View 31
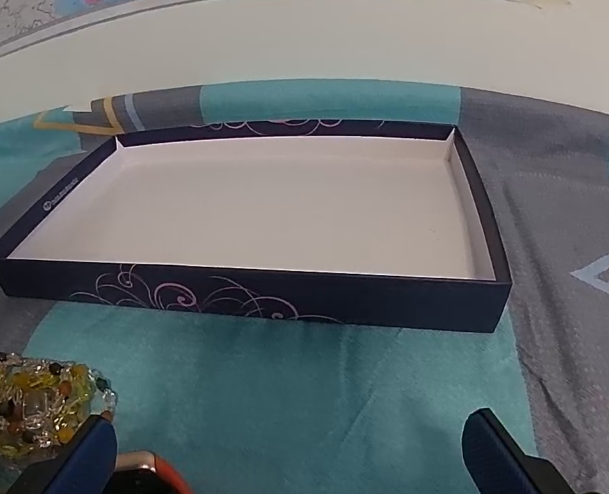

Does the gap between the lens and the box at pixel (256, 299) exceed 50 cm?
No.

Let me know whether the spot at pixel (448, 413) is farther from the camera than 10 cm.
Yes.

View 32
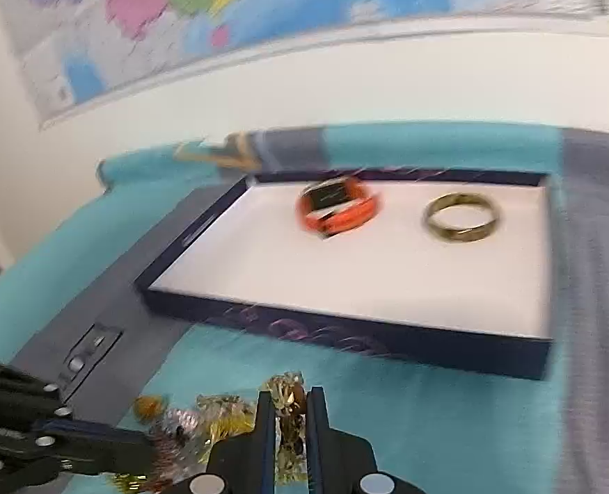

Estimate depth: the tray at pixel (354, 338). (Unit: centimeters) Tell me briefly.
Looks like 23.7 cm.

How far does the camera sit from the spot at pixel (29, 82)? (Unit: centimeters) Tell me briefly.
Looks like 68.7 cm.

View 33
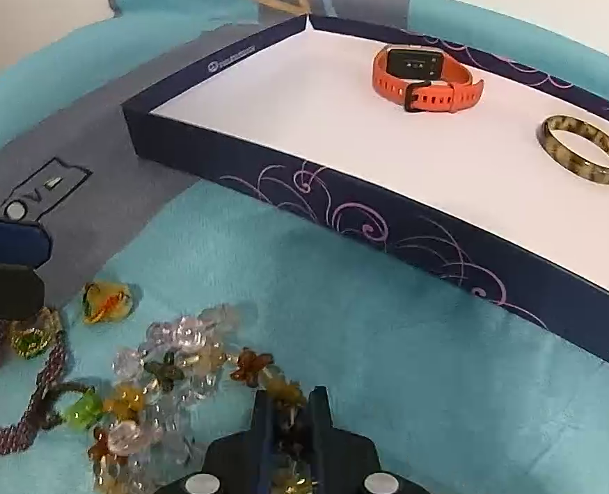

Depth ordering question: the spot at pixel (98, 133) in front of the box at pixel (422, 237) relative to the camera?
No.

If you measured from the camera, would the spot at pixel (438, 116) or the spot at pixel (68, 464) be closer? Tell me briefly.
The spot at pixel (68, 464) is closer.

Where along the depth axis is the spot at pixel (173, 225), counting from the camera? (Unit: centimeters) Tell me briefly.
It's about 18.1 cm away.

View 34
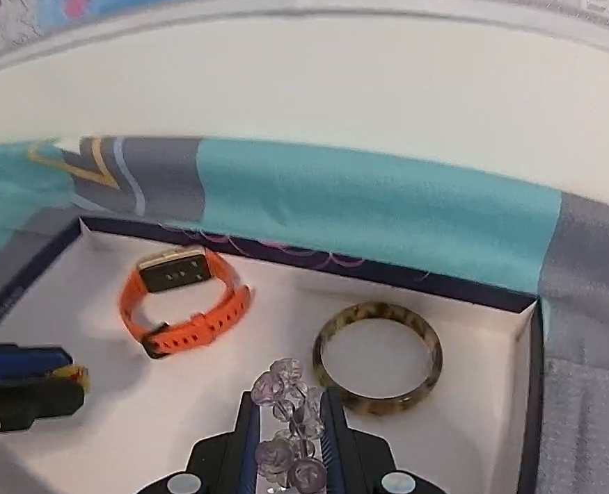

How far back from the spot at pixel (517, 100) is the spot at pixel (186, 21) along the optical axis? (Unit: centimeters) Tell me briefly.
My estimate is 4.9 cm.

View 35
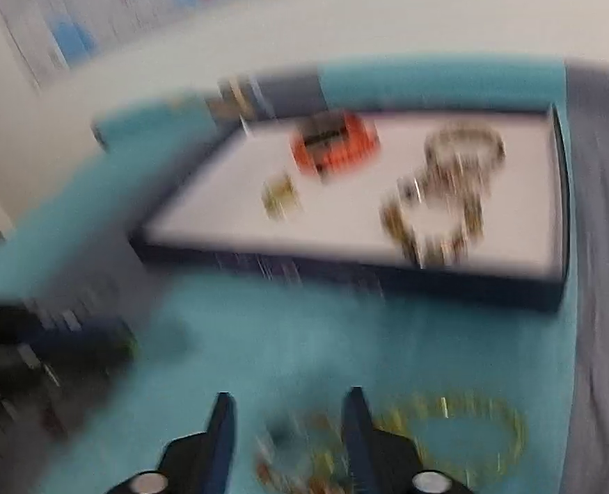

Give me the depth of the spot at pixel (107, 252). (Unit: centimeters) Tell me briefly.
35.8 cm or so.

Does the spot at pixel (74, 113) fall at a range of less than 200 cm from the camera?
Yes.

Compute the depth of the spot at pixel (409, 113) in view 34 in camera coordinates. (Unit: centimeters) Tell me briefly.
The depth is 25.4 cm.

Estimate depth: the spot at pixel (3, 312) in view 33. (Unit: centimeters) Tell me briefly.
Looks like 10.6 cm.

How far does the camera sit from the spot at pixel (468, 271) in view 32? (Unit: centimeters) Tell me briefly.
28.0 cm.

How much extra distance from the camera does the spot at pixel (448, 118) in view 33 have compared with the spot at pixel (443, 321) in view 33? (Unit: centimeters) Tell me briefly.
Looks like 9.5 cm.

